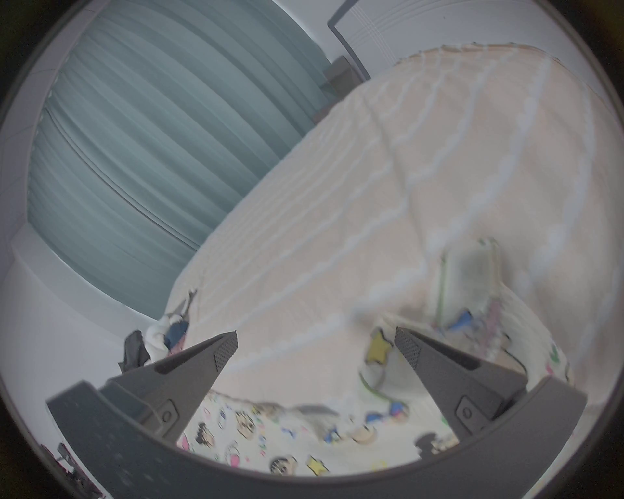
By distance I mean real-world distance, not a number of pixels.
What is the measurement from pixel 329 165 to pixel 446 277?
36.0 centimetres

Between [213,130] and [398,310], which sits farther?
[213,130]

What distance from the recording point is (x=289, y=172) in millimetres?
582

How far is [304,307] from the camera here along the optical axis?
208 mm

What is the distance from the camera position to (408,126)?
8.11 inches

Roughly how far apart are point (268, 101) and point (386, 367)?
1.335 metres

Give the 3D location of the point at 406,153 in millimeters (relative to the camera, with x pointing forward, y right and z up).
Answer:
(198, 134, 136)

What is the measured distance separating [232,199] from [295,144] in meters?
0.625

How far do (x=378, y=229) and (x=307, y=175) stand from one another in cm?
32.9

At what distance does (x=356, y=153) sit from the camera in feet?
1.002

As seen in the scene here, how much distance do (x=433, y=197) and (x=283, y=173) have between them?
1.975 feet

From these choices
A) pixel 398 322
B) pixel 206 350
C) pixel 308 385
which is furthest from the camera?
pixel 308 385

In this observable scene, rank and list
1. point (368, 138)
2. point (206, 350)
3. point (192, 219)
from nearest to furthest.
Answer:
1. point (206, 350)
2. point (368, 138)
3. point (192, 219)

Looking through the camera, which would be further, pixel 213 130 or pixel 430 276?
pixel 213 130

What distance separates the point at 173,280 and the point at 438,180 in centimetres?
210.7

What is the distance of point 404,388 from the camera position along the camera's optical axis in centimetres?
9.2

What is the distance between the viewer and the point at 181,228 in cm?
117.5

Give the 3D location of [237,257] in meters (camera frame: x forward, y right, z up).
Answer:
(0.462, -0.216, -0.023)

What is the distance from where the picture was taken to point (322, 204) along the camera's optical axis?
0.312 meters

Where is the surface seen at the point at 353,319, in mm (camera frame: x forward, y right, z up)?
(156, 41, -69)

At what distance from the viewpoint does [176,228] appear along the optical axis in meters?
1.158

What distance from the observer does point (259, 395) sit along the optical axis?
0.168 meters

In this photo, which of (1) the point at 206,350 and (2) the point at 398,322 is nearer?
(1) the point at 206,350
